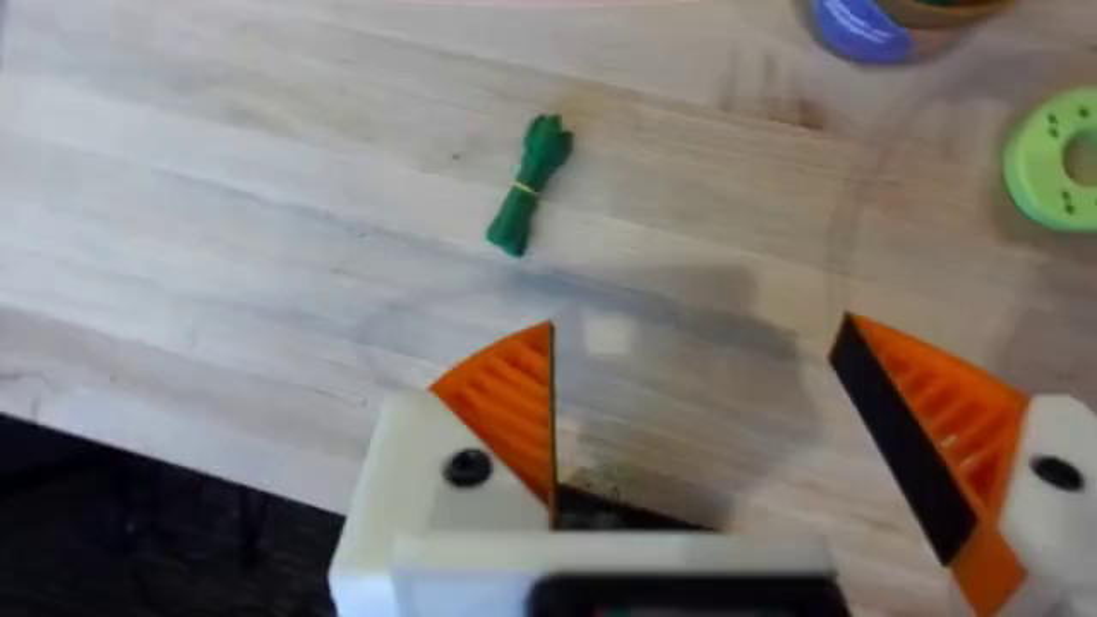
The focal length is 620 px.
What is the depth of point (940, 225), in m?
0.428
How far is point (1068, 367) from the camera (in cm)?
42.2
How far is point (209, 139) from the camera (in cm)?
47.8
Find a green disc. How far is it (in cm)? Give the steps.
Pixel: (1056, 203)
Edge pixels: (1050, 101), (1050, 227)
Apparent span = 227 − 101 = 126 px
Real span ≈ 8.0 cm
Depth = focal length × real span / apparent span = 620 × 8.0 / 126 = 39.4 cm
